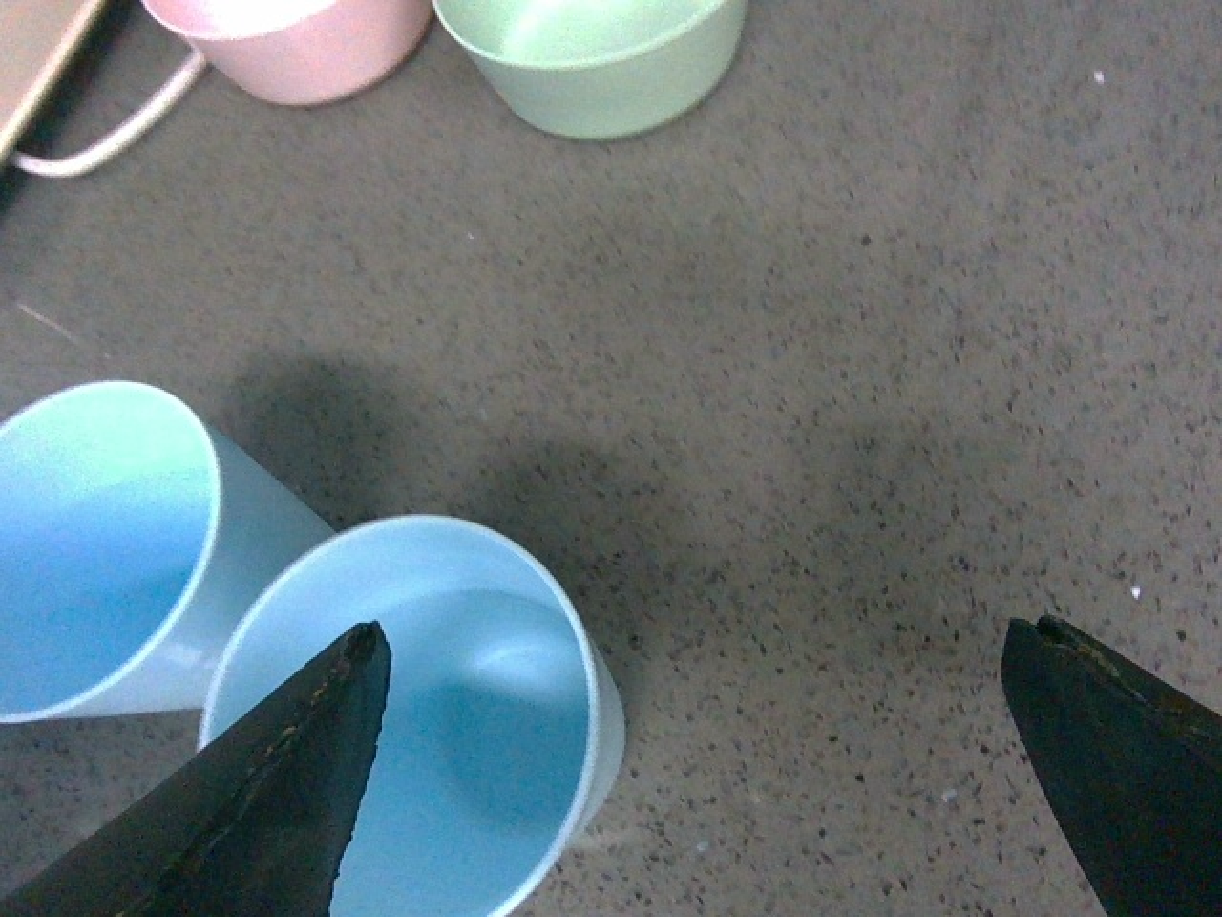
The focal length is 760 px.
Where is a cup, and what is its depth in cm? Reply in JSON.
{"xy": [146, 530], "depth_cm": 21.8}
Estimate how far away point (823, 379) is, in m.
0.240
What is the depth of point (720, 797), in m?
0.203
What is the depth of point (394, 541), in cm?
16.0
